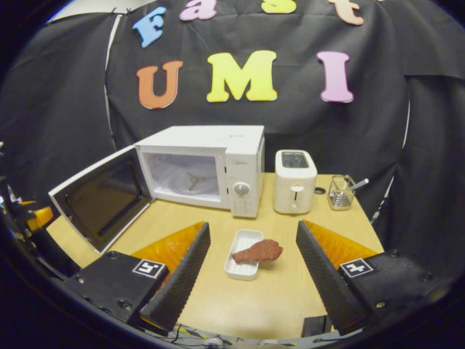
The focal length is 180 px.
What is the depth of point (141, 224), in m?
0.46
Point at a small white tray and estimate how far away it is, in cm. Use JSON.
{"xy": [241, 271], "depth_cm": 31.5}
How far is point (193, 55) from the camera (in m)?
0.77
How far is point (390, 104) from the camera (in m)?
0.65
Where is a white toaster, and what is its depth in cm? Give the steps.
Location: (295, 182)
Edges: (275, 181), (315, 182)
Span in pixels = √((315 - 275)² + (182 - 181)²) = 40 px
Actual span ≈ 11.5 cm
Distance = focal length × actual span / span in pixels = 180 × 11.5 / 40 = 51.8 cm
